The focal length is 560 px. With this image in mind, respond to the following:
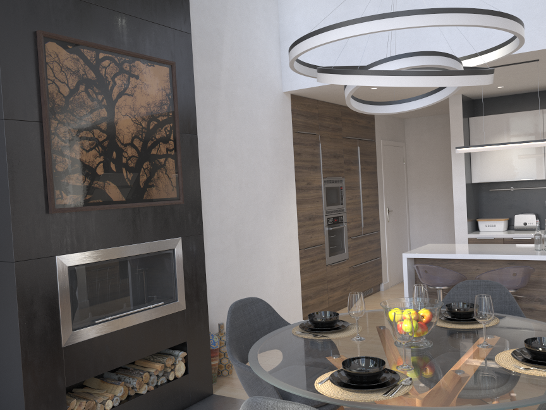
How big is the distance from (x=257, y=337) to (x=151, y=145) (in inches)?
57.7

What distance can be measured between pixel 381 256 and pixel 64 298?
213 inches

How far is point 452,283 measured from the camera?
15.7 feet

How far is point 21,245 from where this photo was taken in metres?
2.95

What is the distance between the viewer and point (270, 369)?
227 cm

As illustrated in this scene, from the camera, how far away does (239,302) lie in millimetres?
3142

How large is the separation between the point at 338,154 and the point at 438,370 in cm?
483

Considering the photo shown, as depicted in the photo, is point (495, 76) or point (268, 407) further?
point (495, 76)

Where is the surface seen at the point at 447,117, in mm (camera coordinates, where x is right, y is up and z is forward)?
(2628, 1321, 8415)

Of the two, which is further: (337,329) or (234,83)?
(234,83)

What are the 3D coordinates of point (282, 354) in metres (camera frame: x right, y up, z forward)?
(0.04, -0.66, 2.47)

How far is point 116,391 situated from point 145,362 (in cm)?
39

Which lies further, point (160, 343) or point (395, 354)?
point (160, 343)

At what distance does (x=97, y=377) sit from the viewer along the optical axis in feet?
12.2

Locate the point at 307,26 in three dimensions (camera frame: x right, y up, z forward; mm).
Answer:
(343, 1774, 5578)

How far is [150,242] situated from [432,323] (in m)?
2.00

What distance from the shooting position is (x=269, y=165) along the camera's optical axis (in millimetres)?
5521

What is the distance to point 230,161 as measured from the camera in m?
4.99

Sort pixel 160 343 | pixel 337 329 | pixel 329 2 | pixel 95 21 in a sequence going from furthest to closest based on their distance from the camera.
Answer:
pixel 329 2 → pixel 160 343 → pixel 95 21 → pixel 337 329

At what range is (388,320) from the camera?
2470 millimetres

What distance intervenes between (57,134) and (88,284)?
0.88 meters

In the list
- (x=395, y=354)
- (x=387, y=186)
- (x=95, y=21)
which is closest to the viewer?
(x=395, y=354)

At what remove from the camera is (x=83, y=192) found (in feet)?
10.7
